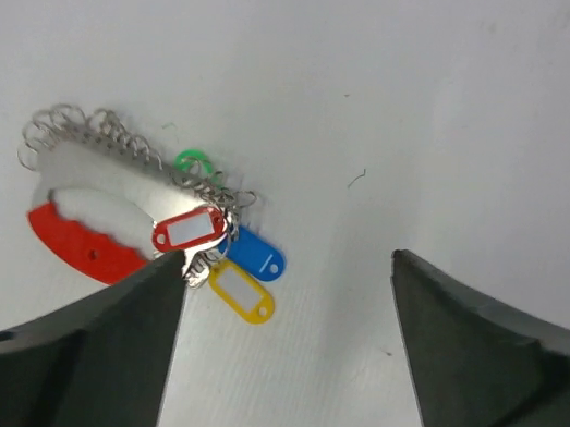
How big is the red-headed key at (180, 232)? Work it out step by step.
Physical size ≈ 5.0 cm
Edges: (153, 242), (224, 218)
Size in pixels = √((224 − 153)² + (242 − 218)²) = 75 px
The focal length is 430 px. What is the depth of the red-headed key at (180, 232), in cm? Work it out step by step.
Depth = focal length × physical size ÷ size in pixels = 430 × 5.0 ÷ 75 = 28.7 cm
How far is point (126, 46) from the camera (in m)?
0.305
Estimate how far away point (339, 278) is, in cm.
26.8
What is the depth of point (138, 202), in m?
0.286
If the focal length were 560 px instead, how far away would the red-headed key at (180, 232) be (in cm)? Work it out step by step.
Depth = focal length × physical size ÷ size in pixels = 560 × 5.0 ÷ 75 = 37.3 cm
